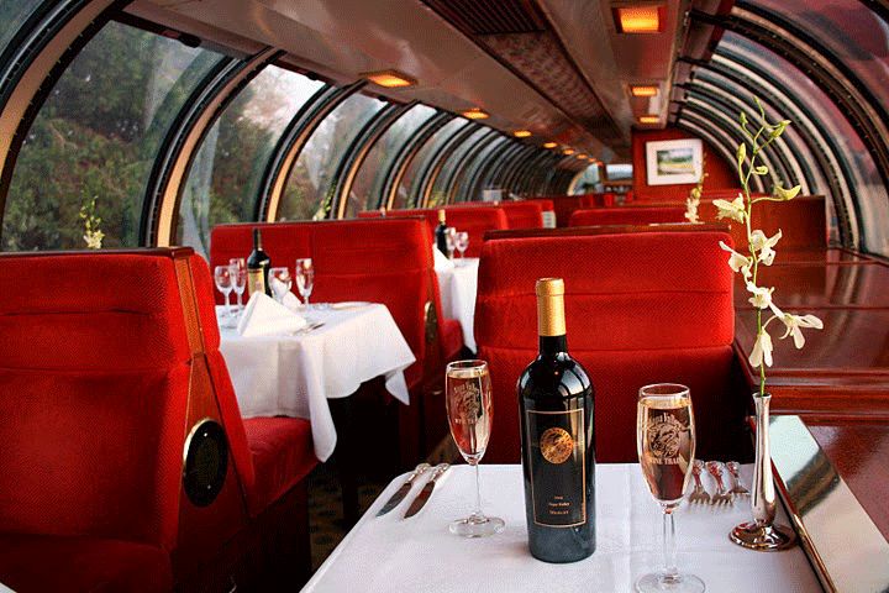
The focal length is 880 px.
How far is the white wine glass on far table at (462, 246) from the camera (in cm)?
655.9
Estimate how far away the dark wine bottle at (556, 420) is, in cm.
119.3
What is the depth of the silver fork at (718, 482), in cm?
141.8
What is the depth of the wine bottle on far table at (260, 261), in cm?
402.5
